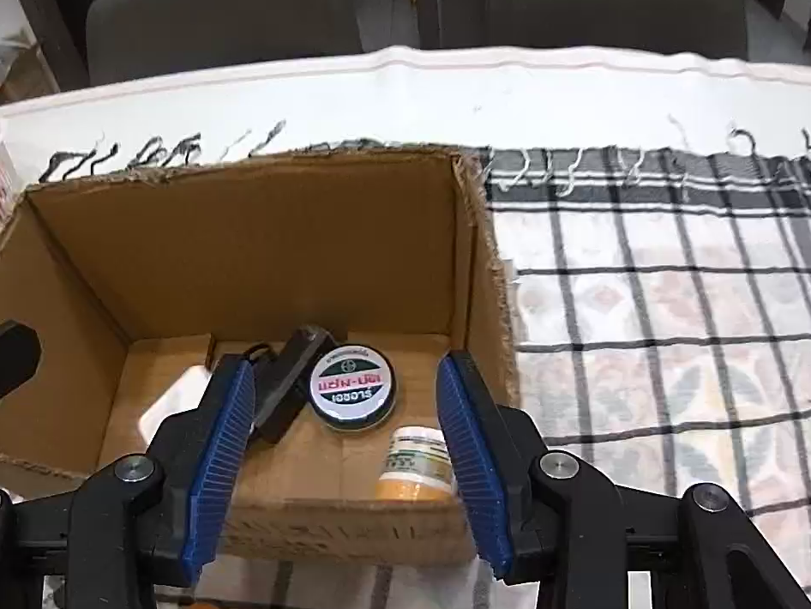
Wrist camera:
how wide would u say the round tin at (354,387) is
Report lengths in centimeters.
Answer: 4.7 cm
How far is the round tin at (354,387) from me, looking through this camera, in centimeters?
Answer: 27.5 cm
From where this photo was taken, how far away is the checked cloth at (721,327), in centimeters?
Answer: 28.5 cm
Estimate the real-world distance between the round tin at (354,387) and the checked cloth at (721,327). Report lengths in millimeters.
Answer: 249 mm
